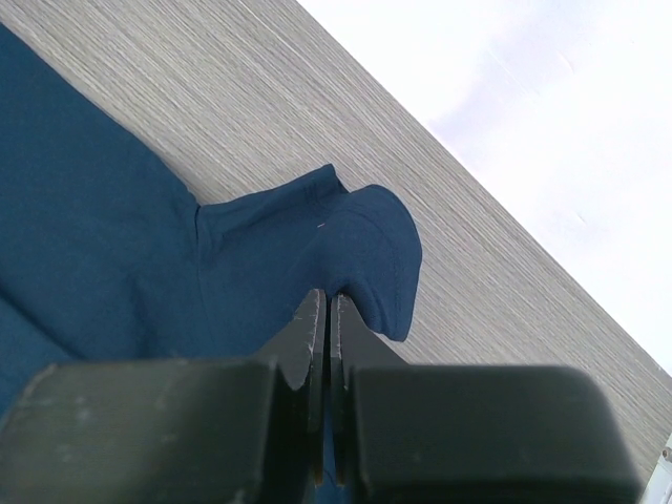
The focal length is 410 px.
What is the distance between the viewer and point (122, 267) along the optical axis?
29.5cm

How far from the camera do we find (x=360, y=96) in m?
0.368

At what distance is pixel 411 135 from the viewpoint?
0.375 metres

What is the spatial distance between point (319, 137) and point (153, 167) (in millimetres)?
135

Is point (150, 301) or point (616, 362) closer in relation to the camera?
point (150, 301)

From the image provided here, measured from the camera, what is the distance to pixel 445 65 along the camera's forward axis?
0.395 metres

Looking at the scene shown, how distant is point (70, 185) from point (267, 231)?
0.144m

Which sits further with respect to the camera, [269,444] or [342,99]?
[342,99]

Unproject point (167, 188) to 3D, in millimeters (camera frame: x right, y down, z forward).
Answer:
(-129, -48, 311)

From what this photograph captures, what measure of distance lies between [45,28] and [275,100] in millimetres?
177

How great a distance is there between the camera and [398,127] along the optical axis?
0.373m

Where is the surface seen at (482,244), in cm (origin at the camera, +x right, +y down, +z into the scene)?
(13.3, -0.7, 37.7)

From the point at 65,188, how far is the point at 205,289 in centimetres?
12.2

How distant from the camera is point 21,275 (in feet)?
0.909

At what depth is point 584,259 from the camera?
403 mm

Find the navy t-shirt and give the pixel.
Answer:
(347, 236)

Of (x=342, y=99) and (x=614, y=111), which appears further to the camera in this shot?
(x=614, y=111)

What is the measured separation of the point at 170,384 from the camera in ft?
0.111
